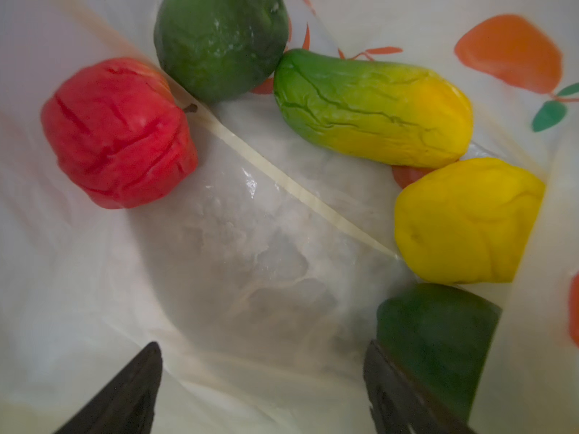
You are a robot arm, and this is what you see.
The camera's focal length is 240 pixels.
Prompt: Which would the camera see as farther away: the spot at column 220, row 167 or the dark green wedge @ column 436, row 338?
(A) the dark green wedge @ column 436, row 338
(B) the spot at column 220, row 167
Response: B

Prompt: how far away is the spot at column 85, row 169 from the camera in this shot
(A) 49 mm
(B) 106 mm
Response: B

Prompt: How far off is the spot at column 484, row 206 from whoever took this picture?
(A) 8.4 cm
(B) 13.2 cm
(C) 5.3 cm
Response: B

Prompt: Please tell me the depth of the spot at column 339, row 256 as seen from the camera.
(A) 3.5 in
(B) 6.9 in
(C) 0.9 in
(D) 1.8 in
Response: B

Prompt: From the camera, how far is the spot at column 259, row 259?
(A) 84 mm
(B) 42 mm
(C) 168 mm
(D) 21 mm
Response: C

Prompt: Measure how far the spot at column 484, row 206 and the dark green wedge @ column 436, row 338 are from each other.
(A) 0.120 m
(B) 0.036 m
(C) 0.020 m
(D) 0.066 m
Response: D

